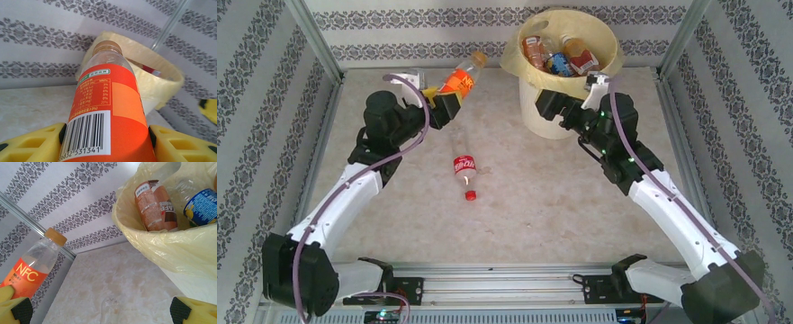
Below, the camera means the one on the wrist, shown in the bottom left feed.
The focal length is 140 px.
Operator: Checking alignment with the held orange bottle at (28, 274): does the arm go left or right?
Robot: left
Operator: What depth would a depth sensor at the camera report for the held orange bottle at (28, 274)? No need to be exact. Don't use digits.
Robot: two hundred thirty-eight millimetres
